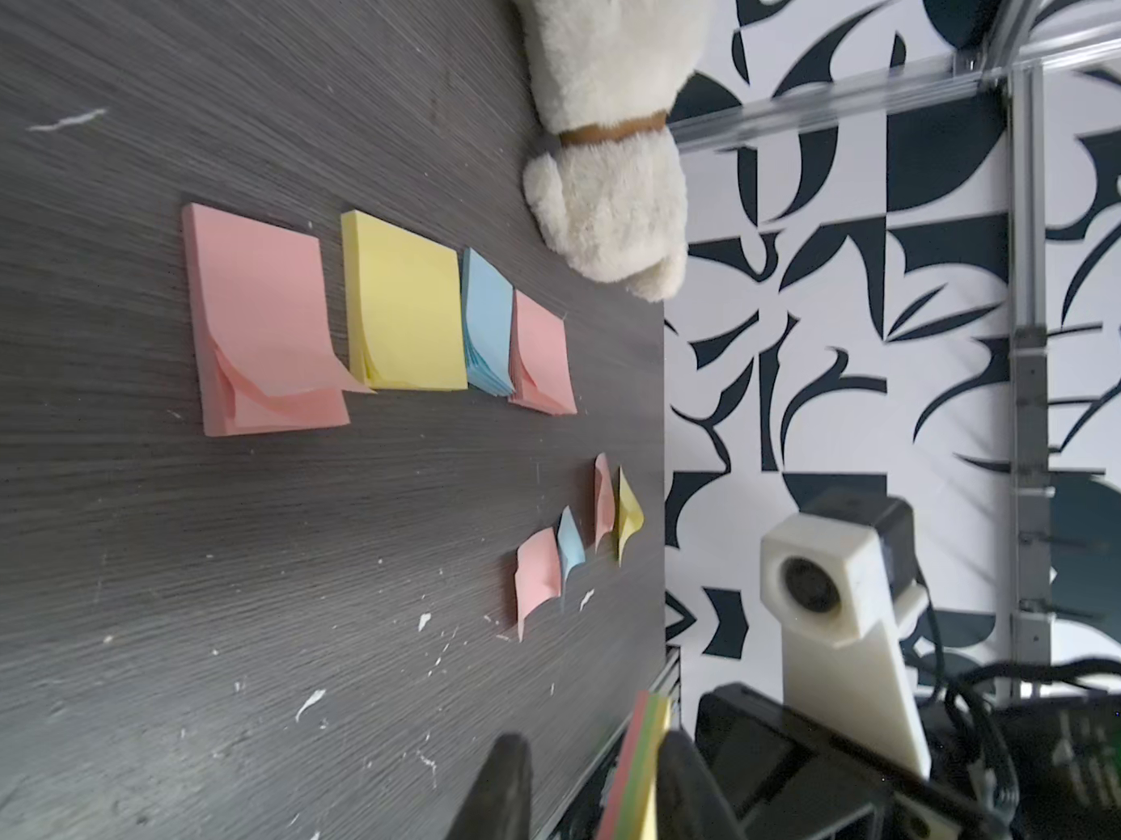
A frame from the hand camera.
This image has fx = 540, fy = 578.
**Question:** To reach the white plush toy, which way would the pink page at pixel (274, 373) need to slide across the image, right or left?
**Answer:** right

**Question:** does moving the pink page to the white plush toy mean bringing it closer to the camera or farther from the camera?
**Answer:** farther

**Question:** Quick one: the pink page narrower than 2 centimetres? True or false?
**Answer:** false

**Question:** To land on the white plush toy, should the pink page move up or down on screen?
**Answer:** up

